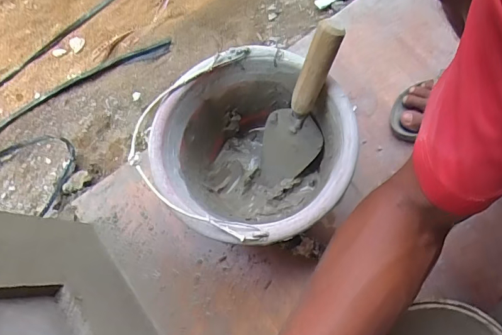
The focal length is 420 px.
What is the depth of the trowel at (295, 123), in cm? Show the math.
Edges: (320, 21), (290, 179)
Real span ≈ 21.7 cm
Span in the image = √((320 − 290)² + (179 − 21)²) = 161 px
Depth = focal length × real span ÷ span in the image = 420 × 21.7 ÷ 161 = 56.6 cm
